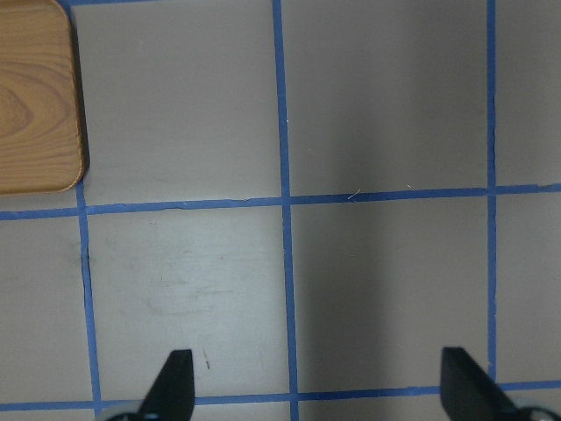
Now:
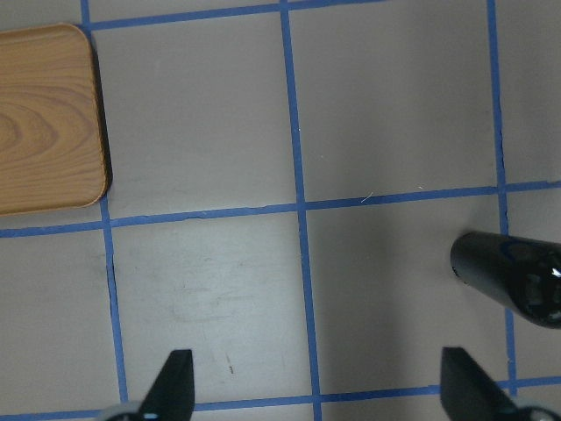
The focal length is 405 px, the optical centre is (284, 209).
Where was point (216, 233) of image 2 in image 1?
[197, 225]
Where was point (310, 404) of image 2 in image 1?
[287, 402]
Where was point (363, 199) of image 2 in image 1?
[350, 196]
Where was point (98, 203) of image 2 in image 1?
[74, 188]
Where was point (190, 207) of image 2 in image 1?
[171, 197]
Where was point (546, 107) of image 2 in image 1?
[541, 109]
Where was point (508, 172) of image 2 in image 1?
[499, 174]
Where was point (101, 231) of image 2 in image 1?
[76, 218]
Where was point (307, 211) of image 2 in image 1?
[292, 206]
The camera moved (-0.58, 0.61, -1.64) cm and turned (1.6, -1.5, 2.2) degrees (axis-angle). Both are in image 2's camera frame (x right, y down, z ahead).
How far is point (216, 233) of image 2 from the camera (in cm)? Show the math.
In image 1: (197, 225)
Lens distortion: small
Without the rotation = (197, 225) rotated by (-1.6, 1.5, -2.2) degrees = (209, 239)
Disparity in x = 209 - 216 = -7 px, too small to triangulate
Depth ≈ 49.9 cm
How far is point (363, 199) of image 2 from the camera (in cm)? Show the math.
In image 1: (350, 196)
Lens distortion: small
Without the rotation = (350, 196) rotated by (-1.6, 1.5, -2.2) degrees = (361, 205)
Disparity in y = 205 - 199 = 6 px, too small to triangulate
Depth ≈ 49.2 cm
